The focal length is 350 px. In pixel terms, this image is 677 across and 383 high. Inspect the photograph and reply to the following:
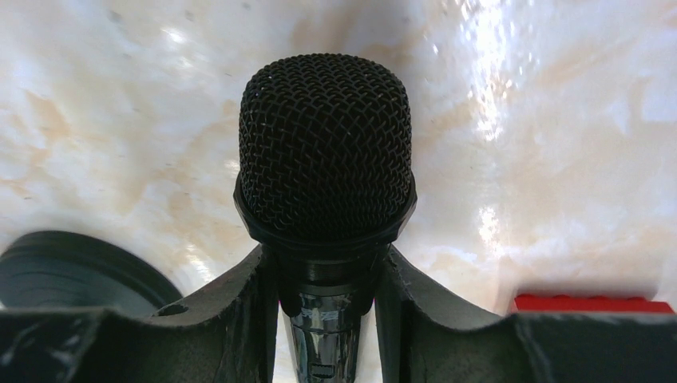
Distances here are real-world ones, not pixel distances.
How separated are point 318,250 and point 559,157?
0.318 feet

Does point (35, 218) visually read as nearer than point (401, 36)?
No

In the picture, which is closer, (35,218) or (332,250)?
(332,250)

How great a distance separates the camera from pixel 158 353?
0.142ft

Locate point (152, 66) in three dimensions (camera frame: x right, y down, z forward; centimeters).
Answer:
(-6.5, -4.5, 12.0)

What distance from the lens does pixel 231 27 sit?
4.33 inches

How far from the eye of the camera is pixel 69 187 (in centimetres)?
16.0

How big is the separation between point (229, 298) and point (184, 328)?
1.52 inches

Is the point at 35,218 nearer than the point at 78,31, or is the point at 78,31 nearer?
the point at 78,31

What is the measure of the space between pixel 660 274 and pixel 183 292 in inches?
9.33

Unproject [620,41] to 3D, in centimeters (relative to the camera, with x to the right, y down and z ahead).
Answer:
(8.2, -4.5, 9.9)

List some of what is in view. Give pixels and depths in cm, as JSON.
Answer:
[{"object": "red block", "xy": [591, 303], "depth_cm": 15.4}]

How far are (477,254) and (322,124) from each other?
116 mm

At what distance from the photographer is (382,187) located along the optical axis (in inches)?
3.17

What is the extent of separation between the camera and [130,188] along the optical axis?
15.6 cm

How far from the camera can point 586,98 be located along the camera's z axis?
110 mm

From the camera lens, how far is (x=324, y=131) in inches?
2.74

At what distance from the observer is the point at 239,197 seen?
8.9 centimetres
